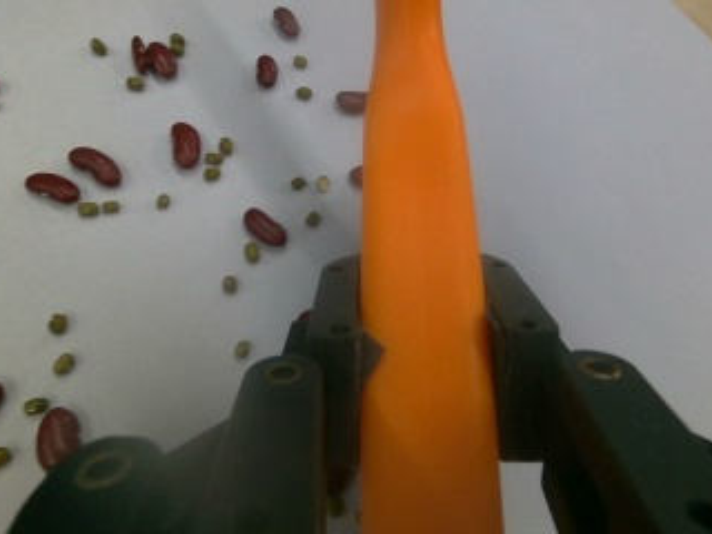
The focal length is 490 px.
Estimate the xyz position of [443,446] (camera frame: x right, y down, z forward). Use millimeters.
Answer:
(13, 27, 71)

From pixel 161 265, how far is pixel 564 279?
135mm

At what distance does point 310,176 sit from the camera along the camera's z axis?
0.167 m

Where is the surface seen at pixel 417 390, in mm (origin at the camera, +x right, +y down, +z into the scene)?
(10, 19, 75)

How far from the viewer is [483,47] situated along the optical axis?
21.7 cm

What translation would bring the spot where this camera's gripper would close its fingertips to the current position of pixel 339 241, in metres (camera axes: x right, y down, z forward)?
(-0.018, -0.015, 0.047)

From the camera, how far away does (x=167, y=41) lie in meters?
0.180

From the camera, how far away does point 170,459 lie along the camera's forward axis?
64mm

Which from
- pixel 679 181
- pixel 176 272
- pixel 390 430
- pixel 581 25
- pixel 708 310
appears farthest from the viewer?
pixel 581 25

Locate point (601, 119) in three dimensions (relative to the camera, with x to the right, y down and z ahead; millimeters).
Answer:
(110, -66, 213)

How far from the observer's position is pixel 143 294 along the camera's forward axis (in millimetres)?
138

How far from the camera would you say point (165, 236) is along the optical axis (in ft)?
0.483

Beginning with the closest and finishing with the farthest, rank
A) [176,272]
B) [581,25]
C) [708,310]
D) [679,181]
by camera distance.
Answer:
[176,272] < [708,310] < [679,181] < [581,25]

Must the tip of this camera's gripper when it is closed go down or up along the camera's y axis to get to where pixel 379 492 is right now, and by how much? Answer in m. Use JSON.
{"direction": "down", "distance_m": 0.028}

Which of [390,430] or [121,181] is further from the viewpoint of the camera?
[121,181]

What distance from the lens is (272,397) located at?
0.214 feet

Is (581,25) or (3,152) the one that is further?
(581,25)

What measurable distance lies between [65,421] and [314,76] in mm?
142

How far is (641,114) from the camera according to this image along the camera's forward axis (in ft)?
0.721

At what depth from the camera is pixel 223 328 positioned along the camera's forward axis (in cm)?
13.9

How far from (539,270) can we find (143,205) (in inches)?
5.26

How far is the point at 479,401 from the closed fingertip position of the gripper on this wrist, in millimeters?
41

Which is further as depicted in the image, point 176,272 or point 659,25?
point 659,25

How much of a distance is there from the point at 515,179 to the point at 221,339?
0.124 m

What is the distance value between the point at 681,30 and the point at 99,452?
326 millimetres

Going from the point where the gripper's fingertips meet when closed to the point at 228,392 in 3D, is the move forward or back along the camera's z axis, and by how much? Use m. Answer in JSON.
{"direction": "forward", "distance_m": 0.020}
